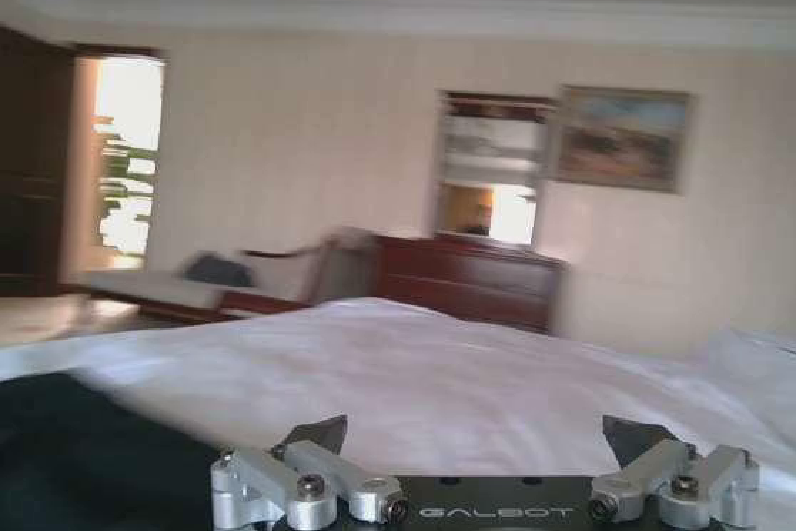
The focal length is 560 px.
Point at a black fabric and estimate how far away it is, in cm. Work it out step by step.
Pixel: (207, 267)
Opposite edges: (189, 264), (251, 274)
Size in the image = √((251 − 189)² + (274 − 264)²) = 63 px
Actual size ≈ 41.2 cm
Depth = focal length × actual size / size in the image = 560 × 41.2 / 63 = 366.2 cm
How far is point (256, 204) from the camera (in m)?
4.122
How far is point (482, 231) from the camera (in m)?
3.683
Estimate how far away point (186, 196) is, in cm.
426.1
